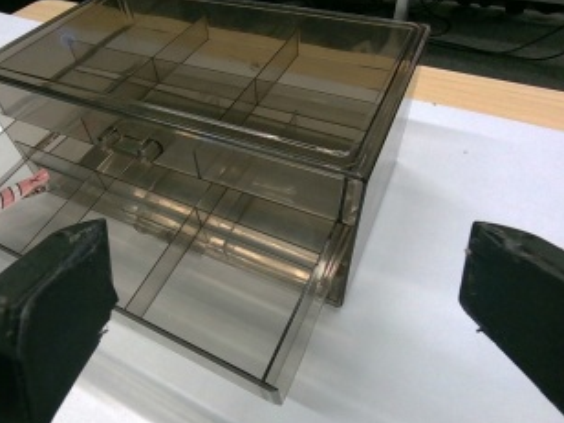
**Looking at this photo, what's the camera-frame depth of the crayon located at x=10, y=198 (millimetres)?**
It's roughly 231 mm from the lens.

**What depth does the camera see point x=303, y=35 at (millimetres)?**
Close to 249 mm.

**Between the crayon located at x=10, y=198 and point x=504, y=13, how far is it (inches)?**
I get 80.7 in.

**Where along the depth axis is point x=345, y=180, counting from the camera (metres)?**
It's 0.155 m away.

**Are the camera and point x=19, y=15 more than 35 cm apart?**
Yes.

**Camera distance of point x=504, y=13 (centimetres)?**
Looks like 174.8 cm.

